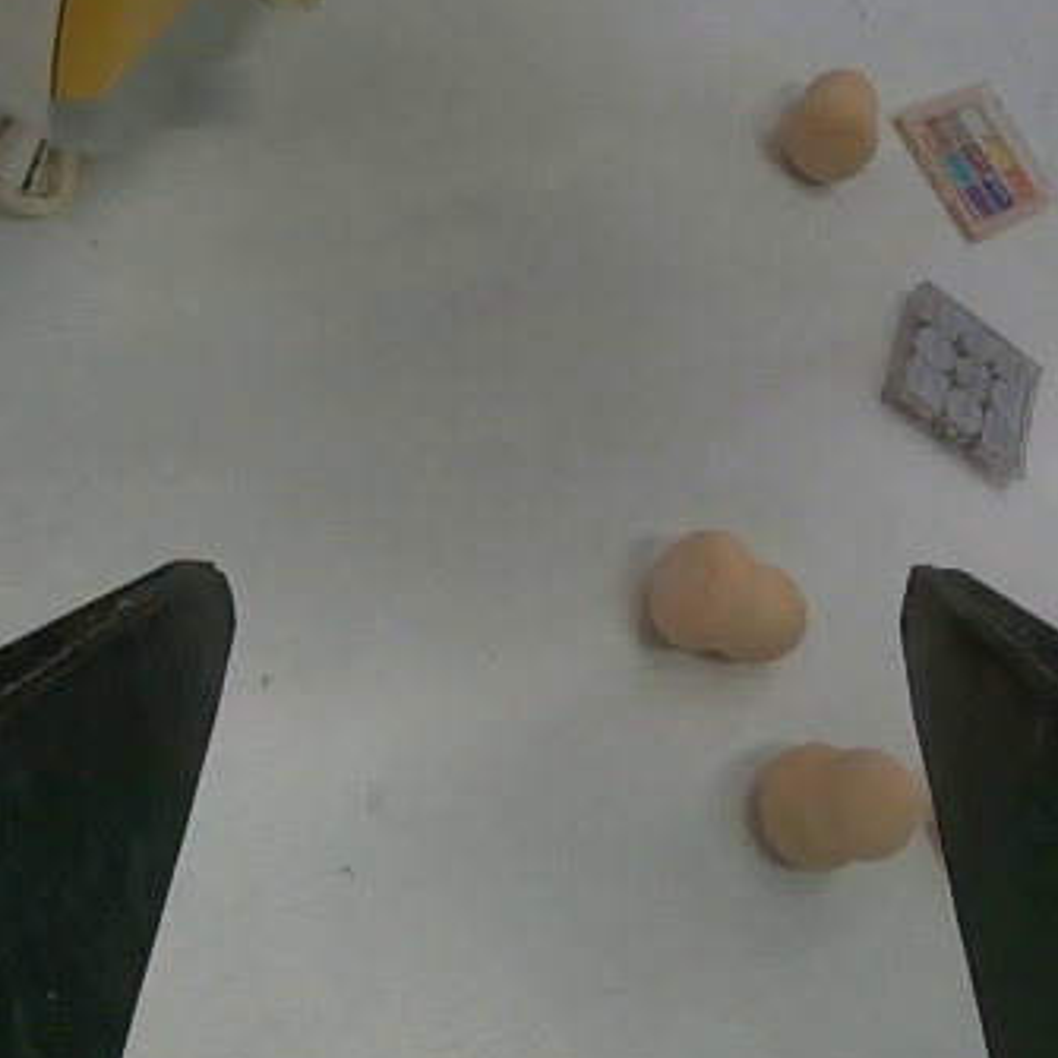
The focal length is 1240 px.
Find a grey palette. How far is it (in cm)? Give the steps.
Location: (961, 380)
Opposite edges: (897, 334), (1027, 429)
Apparent size = sqrt((1027 - 897)^2 + (429 - 334)^2) = 161 px
True size ≈ 7.2 cm
Depth = focal length * true size / apparent size = 1240 * 7.2 / 161 = 55.5 cm
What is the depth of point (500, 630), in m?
0.380
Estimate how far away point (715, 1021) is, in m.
0.366
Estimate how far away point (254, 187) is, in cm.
39.4
